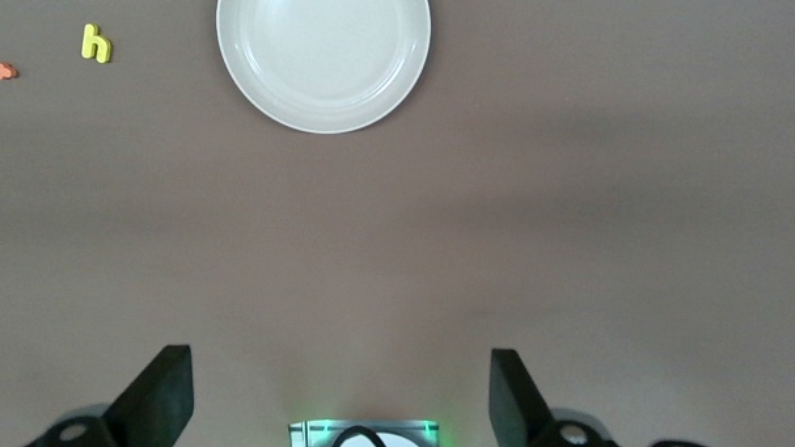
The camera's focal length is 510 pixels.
Input: find the forward offset of the plate @ (325, 16) from the fingertips along the gripper's axis
(Unit: cm)
Output: 34.3 cm
Input: In this wrist-cam shot, is the plate @ (325, 16) on the left or the right side of the fingers?
Output: Left
Input: As the gripper's camera sees it, which way, up or down, to aim at the plate @ (325, 16)?
Output: Up
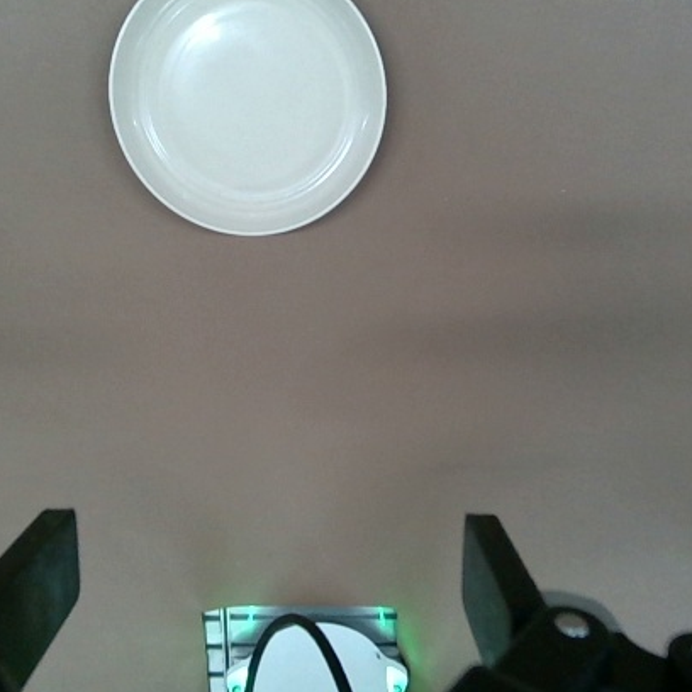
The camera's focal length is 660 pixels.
Input: find the forward offset of the plate @ (250, 83) from the fingertips along the gripper's axis
(Unit: cm)
Output: 34.3 cm
Input: In this wrist-cam shot, is the plate @ (250, 83) on the left or the right side of the fingers?
Output: Left
Input: As the gripper's camera sees it, which way, up or down, to aim at the plate @ (250, 83)?
Output: Up
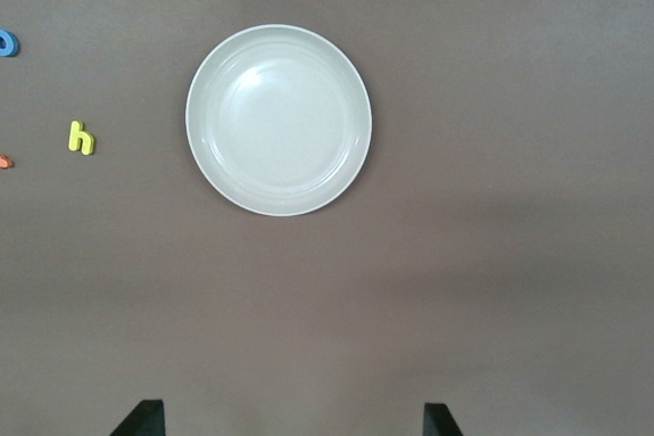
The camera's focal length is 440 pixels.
Input: find the forward offset of the plate @ (280, 114) from the fingertips along the gripper's axis
(Unit: cm)
Output: 34.3 cm
Input: In this wrist-cam shot, is the plate @ (280, 114) on the left or the right side of the fingers?
Output: Left
Input: As the gripper's camera sees it, which way, up or down, to aim at the plate @ (280, 114)?
Output: Up
